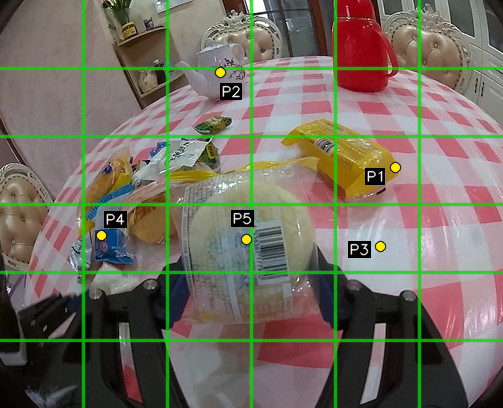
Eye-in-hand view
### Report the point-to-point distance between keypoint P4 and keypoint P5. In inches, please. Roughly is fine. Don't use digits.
Seven inches

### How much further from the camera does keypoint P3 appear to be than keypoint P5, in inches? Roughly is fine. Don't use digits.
Two inches

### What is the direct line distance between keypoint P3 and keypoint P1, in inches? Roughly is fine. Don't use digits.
Three inches

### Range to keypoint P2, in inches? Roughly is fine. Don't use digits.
Fifteen inches

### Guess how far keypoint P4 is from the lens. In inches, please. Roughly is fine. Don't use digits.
Seven inches

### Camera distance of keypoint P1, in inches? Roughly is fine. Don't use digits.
Six inches

